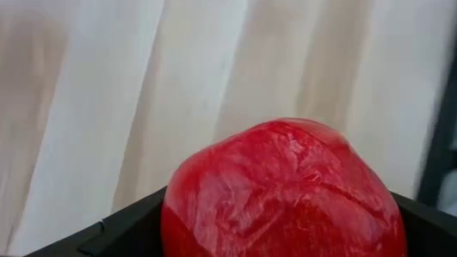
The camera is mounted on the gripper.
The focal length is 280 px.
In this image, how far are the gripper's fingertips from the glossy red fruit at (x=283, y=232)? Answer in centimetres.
4.3 cm

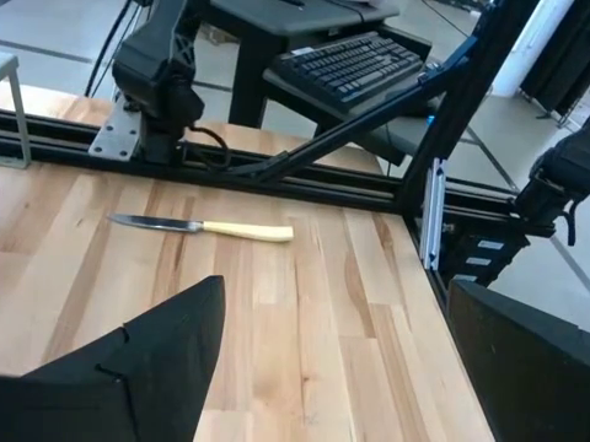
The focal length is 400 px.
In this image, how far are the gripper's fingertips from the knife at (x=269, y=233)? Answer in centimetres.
38.0 cm

